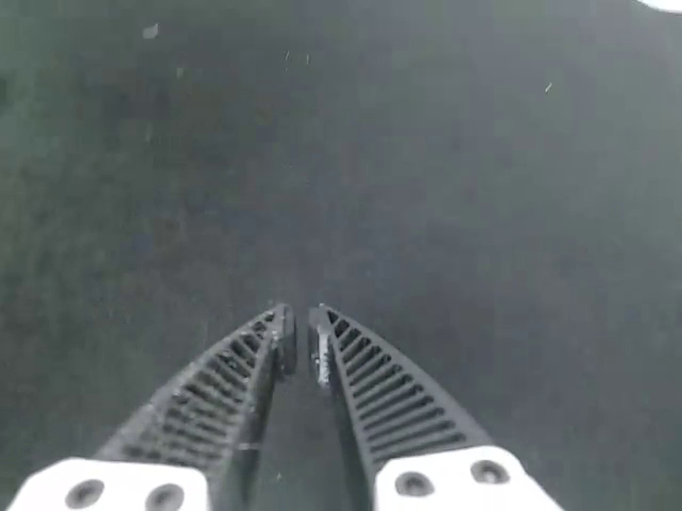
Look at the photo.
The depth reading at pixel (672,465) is 21.5 centimetres.
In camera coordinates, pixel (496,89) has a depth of 30.5 centimetres.
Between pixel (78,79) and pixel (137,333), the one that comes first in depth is pixel (137,333).
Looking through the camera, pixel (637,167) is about 30.6 centimetres away.
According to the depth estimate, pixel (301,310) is 20.0 centimetres from the camera.
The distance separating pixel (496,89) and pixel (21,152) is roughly 26.1 centimetres.
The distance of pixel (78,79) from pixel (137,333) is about 12.8 centimetres.
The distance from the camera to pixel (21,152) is 20.0 centimetres.
